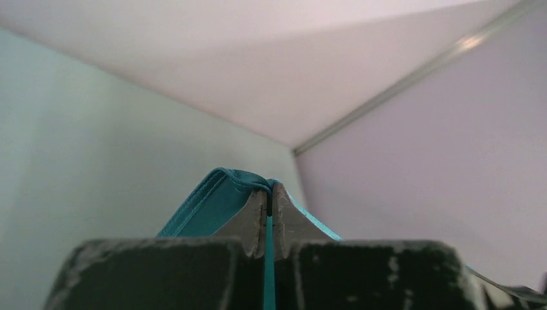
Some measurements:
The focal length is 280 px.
### What is the depth value of the spot at <273, 156>? Reply in plain English.
Roughly 1.091 m.

### Is the spot at <222, 126> less than 0.5 m away from where the picture was taken?
no

### What is the depth value of the spot at <226, 57>? Reply in plain English.
The spot at <226, 57> sits about 0.754 m away.

### Along the viewing direction, how far away is the spot at <370, 130>? Reply in plain English.
I'd estimate 1.019 m.

